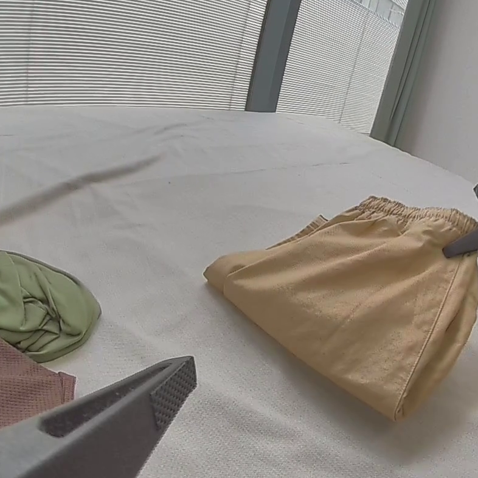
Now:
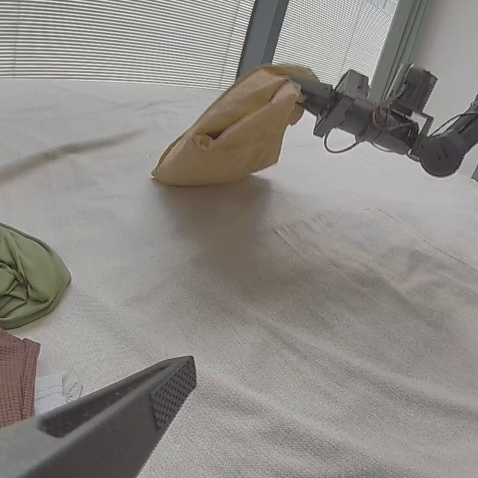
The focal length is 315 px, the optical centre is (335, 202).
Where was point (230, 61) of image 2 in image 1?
[240, 80]
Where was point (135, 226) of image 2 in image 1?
[160, 255]
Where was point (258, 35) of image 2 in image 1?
[267, 52]
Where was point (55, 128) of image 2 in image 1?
[74, 156]
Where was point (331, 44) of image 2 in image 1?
[339, 57]
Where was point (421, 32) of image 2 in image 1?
[428, 41]
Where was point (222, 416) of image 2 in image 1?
[256, 441]
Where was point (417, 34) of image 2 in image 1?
[424, 43]
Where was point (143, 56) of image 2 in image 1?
[155, 78]
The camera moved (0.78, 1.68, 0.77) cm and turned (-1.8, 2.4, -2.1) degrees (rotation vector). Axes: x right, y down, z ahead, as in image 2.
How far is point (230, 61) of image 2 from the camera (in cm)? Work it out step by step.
In image 1: (240, 80)
Lens distortion: too large to triangulate
Depth by eye ≈ 140.4 cm
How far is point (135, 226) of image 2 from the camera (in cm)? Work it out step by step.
In image 1: (160, 255)
Lens distortion: too large to triangulate
Depth by eye ≈ 33.2 cm
